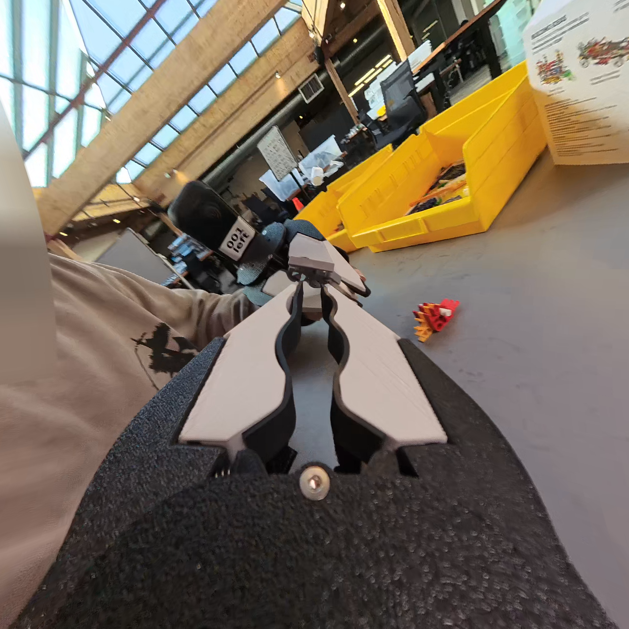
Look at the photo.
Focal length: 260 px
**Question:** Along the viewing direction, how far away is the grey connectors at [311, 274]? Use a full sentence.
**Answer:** The depth of the grey connectors at [311, 274] is 16.8 cm.

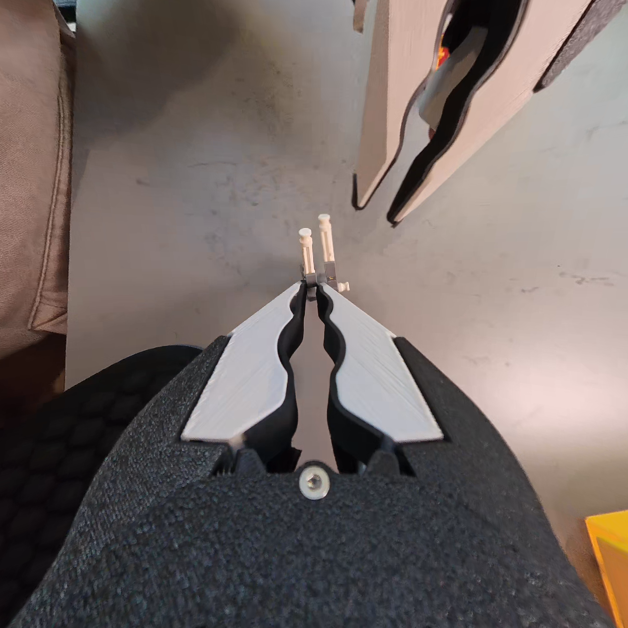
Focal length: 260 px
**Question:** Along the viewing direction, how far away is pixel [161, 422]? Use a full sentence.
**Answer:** The depth of pixel [161, 422] is 6.7 cm.

